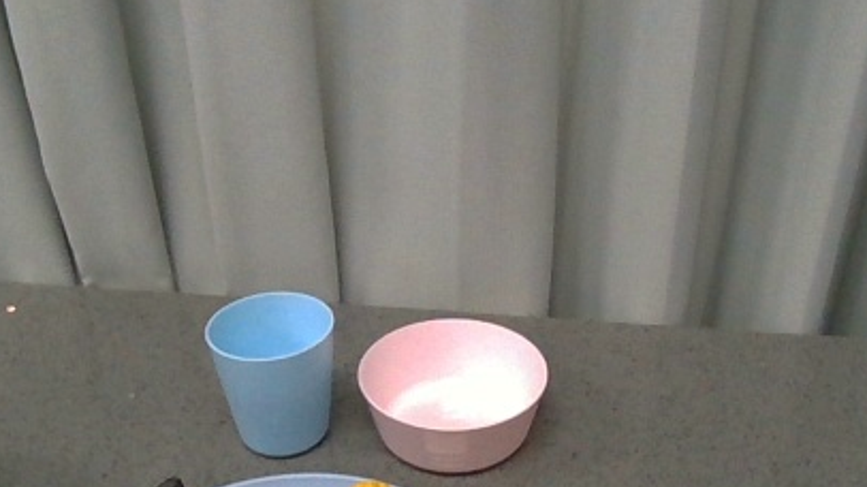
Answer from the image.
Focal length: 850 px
Pushing the cup leftward: does that bring it nearer the image centre?
no
If this photo were cropped to just its right half, would most of the cup survive the crop?
no
